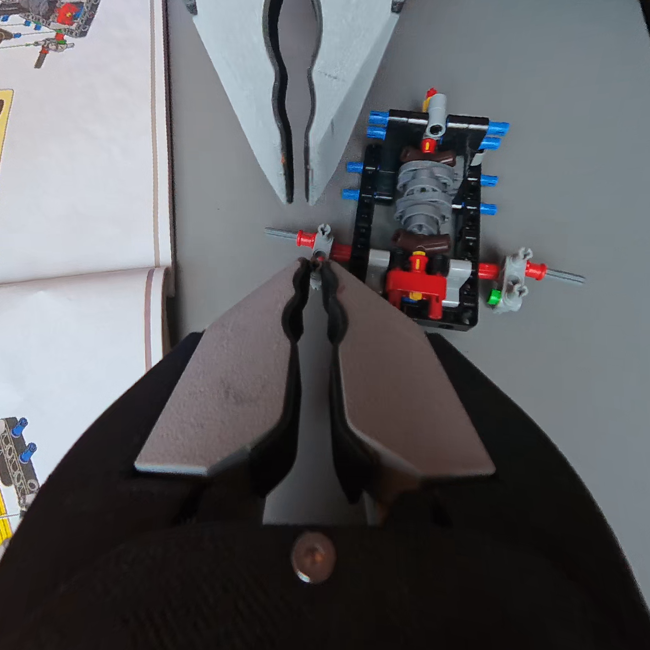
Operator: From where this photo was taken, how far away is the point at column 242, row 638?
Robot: I'd estimate 4.6cm.
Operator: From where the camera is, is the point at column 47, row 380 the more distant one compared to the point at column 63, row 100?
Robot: Nope
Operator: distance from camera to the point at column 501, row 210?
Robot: Maybe 18.2cm.
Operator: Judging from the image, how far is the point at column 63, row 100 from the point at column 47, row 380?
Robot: approx 14.7cm
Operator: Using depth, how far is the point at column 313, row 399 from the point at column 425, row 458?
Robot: Roughly 9.0cm.
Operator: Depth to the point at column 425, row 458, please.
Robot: Estimated at 6.9cm.
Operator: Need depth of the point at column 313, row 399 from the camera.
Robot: That's 15.6cm.
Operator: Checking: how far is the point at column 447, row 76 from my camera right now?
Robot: The depth is 20.0cm.
